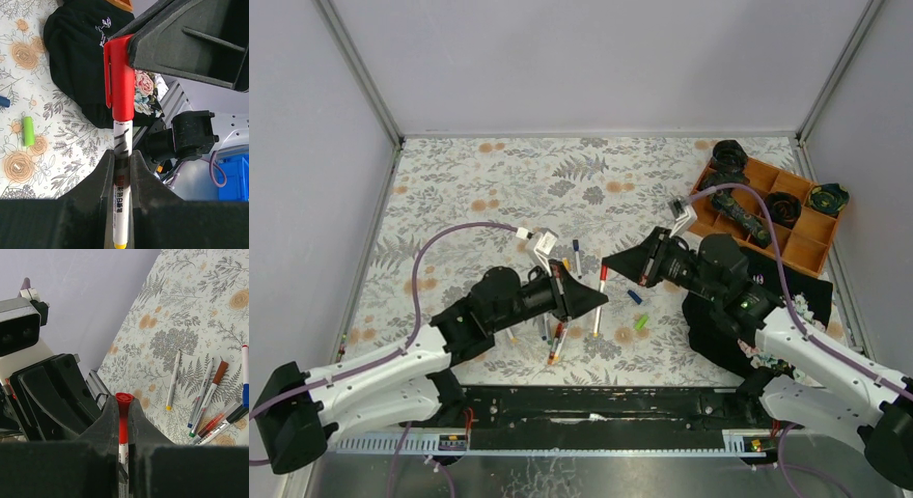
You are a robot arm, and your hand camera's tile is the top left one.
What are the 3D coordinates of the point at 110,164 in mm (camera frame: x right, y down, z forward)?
(-7, 19, 113)

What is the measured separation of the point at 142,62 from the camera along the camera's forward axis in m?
0.109

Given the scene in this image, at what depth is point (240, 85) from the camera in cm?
14.6

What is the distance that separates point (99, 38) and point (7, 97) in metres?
0.225

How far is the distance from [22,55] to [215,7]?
31.6cm

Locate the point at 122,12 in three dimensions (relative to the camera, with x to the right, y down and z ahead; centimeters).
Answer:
(-0.5, -25.9, 54.9)

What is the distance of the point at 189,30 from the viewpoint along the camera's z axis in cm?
12.2

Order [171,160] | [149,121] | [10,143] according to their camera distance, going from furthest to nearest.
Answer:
[171,160] > [149,121] > [10,143]

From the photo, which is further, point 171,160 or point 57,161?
point 171,160

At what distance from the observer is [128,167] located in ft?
0.425

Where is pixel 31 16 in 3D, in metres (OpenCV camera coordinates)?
(-0.157, -0.182, 0.400)

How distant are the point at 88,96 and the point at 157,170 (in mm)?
252

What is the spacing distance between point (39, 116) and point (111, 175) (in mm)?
283

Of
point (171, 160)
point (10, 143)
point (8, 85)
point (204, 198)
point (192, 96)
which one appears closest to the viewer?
point (10, 143)

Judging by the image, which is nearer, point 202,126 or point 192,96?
point 202,126

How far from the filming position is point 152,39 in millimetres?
108

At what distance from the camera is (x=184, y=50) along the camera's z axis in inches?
4.99

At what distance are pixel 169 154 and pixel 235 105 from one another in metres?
0.368

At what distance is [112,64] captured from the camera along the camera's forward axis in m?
0.111

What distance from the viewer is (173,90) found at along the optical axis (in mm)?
720

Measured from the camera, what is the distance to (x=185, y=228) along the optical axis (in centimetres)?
3.1

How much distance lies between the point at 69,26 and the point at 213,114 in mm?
299

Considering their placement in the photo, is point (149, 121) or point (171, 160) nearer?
point (149, 121)
